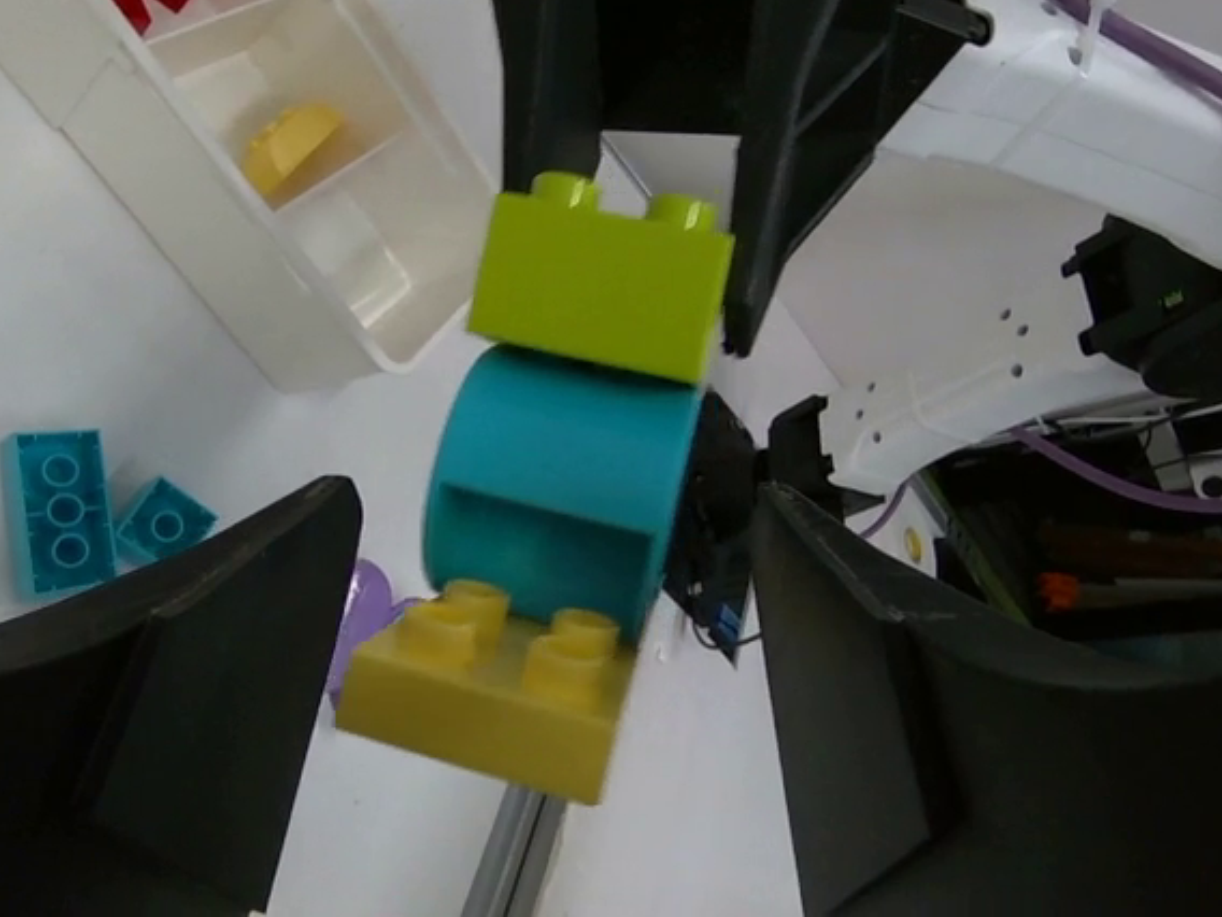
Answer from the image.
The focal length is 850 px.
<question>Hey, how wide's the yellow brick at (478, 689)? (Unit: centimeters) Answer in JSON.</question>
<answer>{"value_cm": 3.0}</answer>
